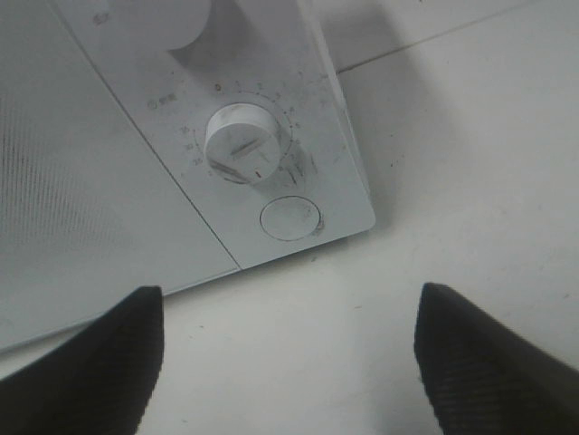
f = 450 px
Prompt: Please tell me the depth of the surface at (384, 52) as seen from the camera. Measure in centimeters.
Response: 47.5

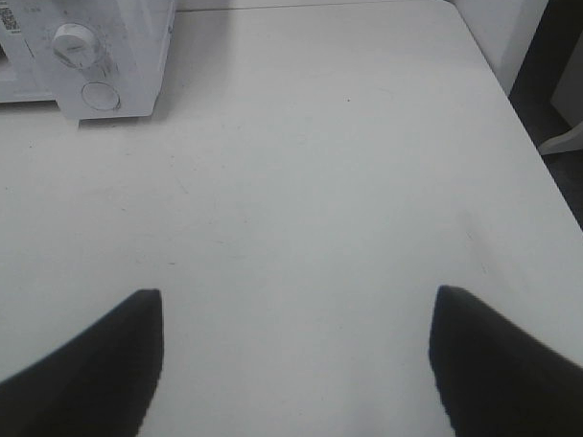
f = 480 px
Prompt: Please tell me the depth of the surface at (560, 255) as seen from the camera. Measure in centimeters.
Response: 41.4

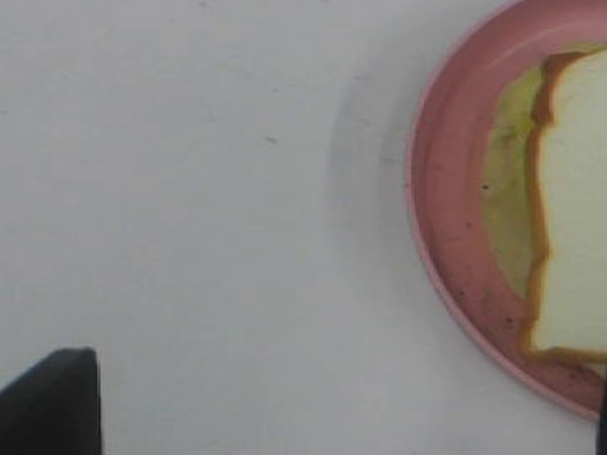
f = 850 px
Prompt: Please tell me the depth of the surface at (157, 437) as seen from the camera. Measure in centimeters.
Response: 34.8

